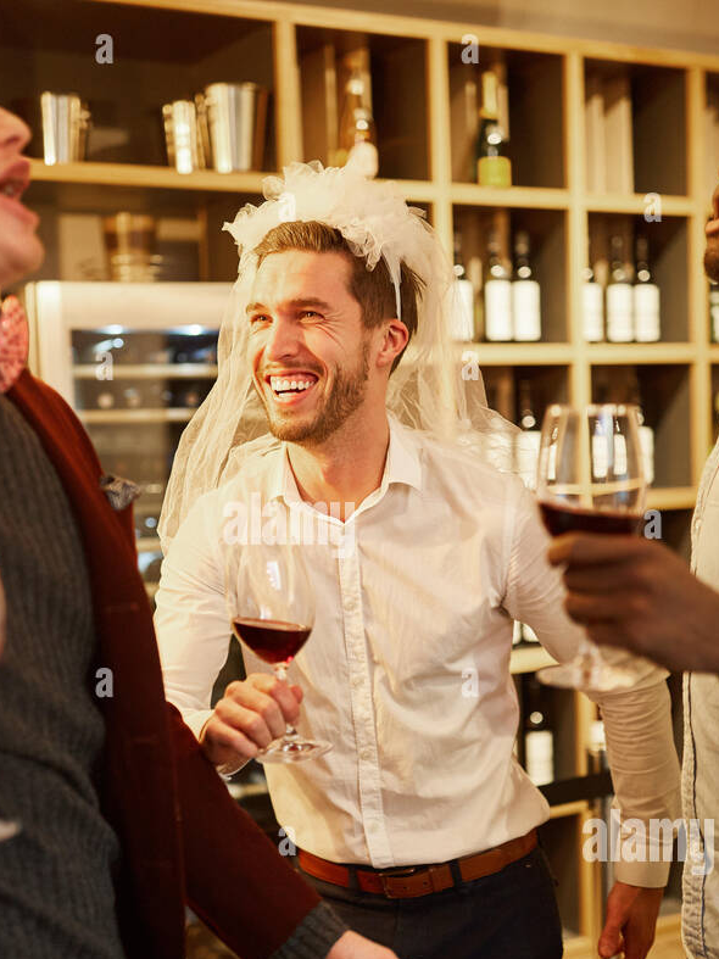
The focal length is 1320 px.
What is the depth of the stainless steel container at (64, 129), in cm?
329.5
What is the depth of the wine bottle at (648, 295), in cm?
419.5
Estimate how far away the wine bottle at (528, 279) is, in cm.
395.5
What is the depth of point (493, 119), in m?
3.92
